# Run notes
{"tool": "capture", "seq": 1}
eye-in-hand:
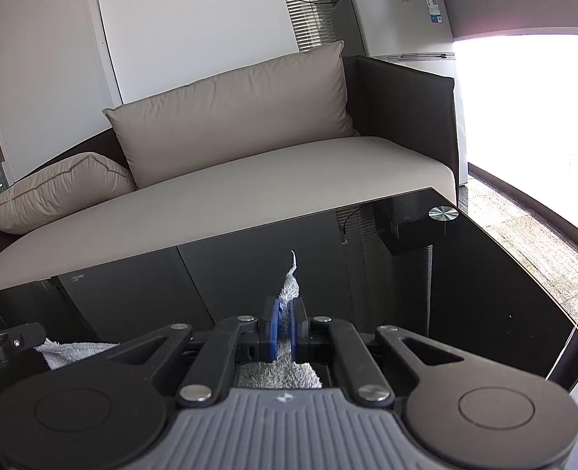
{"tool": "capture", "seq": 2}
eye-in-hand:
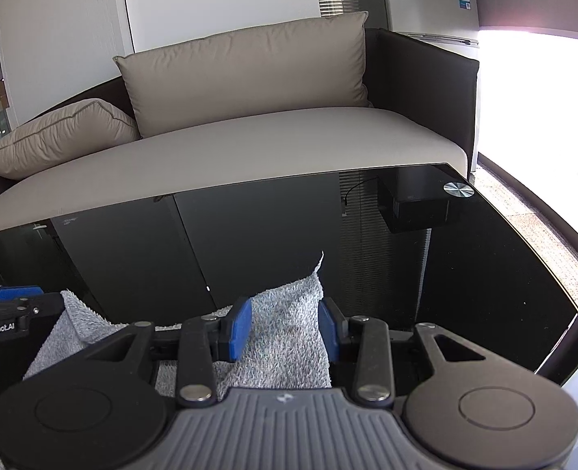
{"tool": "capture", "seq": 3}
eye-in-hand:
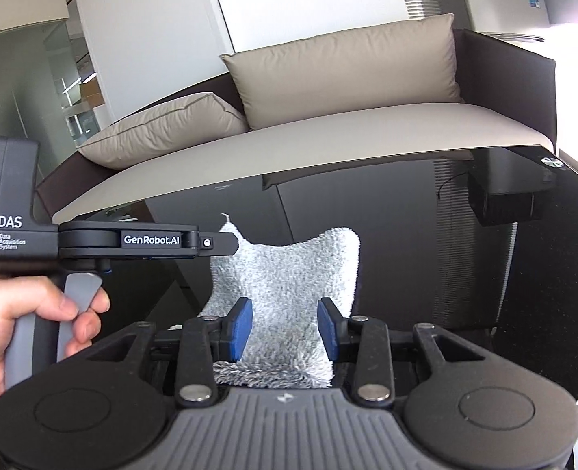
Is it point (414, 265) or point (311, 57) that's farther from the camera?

Point (311, 57) is further.

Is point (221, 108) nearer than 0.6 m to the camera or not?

No

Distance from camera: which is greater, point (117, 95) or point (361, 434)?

I think point (117, 95).

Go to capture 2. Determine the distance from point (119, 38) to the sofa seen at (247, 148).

The distance is about 1.177 m.

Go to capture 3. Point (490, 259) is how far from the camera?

Looks like 0.222 m.

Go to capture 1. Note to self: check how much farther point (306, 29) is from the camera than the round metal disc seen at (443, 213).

Looks like 1.179 m.

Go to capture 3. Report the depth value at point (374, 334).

About 0.084 m from the camera.

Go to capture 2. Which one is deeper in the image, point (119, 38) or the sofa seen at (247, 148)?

Point (119, 38), by depth.

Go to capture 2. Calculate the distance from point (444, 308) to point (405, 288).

I get 0.034 m.

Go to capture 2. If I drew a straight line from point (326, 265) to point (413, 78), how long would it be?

I'd say 0.804 m.

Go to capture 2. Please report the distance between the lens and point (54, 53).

That's 1.088 m.

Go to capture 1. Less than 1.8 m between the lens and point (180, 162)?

Yes

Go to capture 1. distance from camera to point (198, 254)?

About 0.397 m from the camera.

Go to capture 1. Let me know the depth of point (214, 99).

Roughly 1.005 m.

